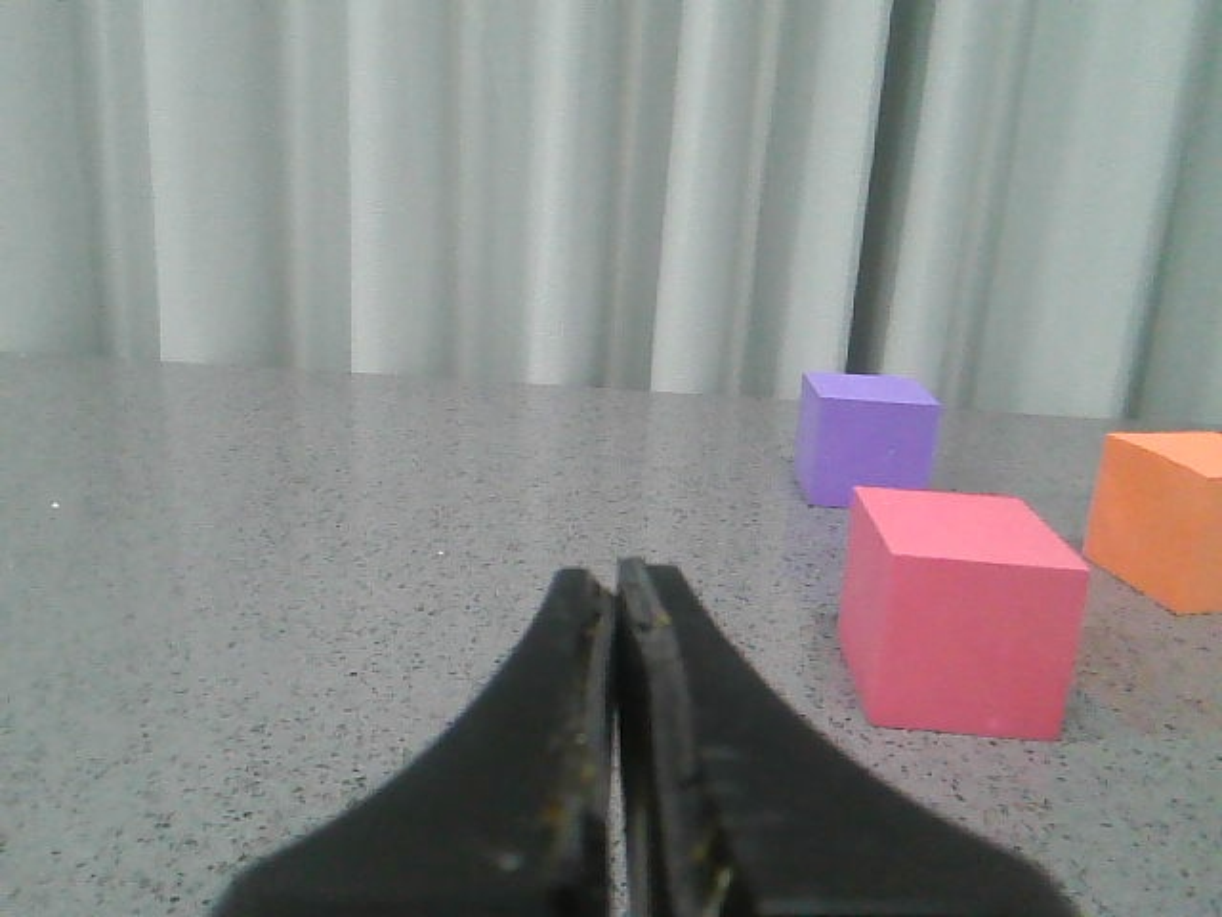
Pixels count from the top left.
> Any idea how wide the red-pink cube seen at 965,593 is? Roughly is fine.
Somewhere near 3 inches.
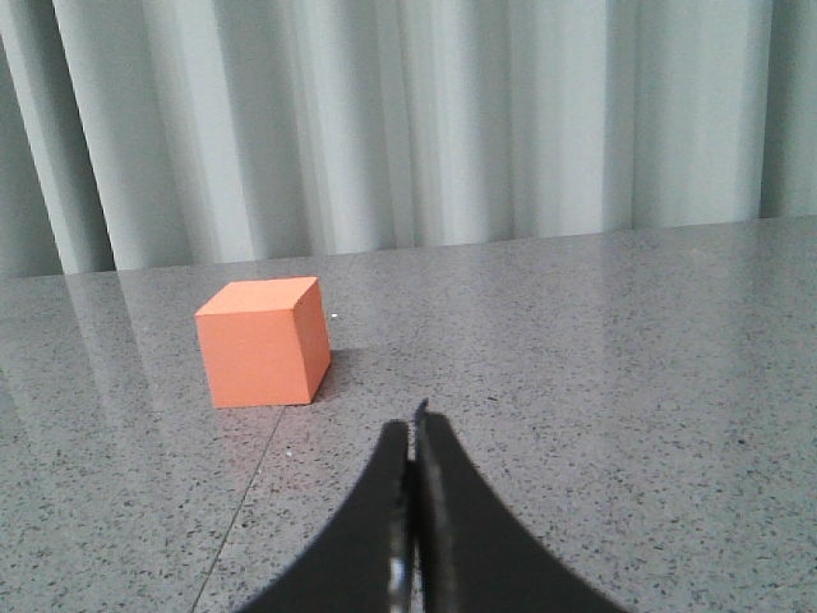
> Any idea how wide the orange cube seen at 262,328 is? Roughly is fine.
Somewhere near 3 inches.
